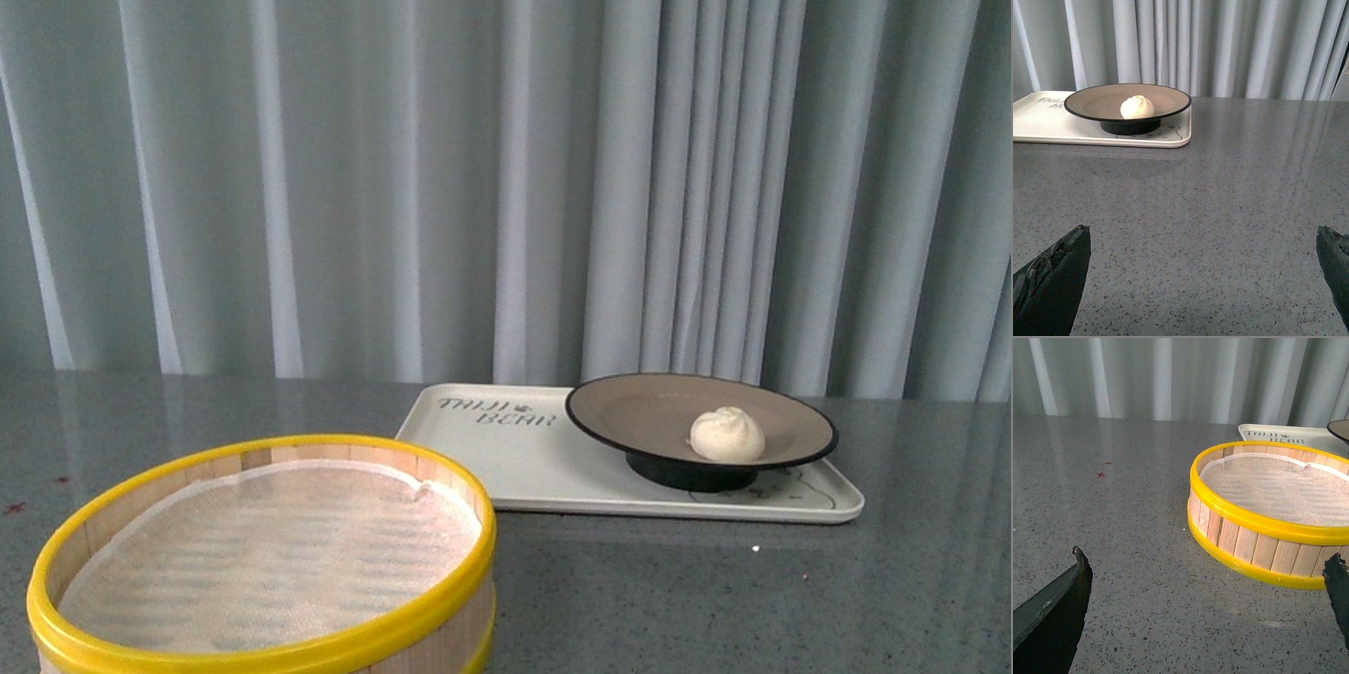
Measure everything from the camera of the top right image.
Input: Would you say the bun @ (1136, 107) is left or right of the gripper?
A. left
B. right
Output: A.
